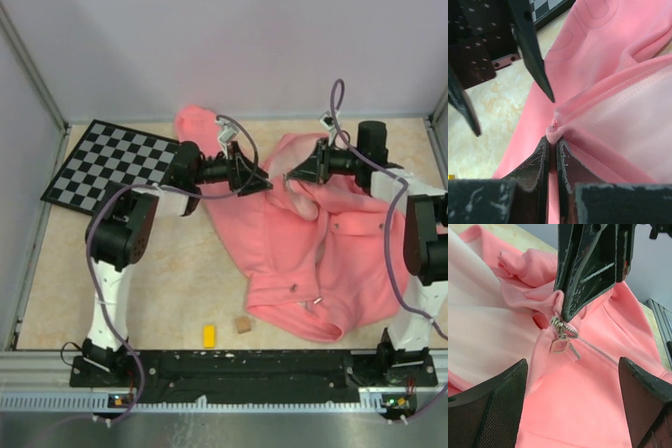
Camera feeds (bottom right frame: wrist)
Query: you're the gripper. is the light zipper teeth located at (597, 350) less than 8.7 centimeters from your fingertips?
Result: No.
